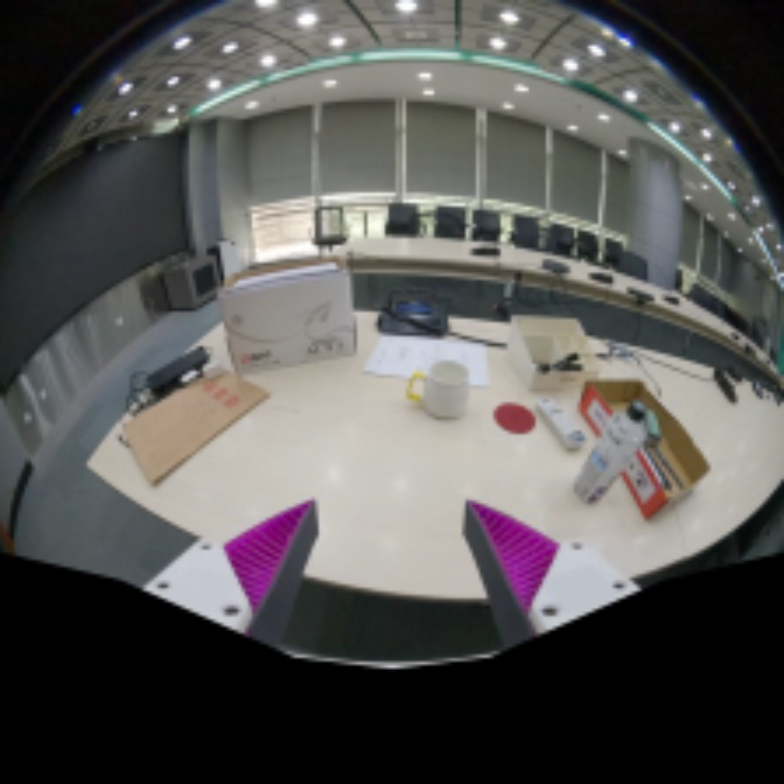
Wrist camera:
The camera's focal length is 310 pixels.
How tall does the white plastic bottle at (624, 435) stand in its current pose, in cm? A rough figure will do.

roughly 17 centimeters

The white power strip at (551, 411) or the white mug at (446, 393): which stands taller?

the white mug

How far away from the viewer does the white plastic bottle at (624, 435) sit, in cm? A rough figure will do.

roughly 33 centimeters

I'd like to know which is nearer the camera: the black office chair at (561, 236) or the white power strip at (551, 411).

the white power strip

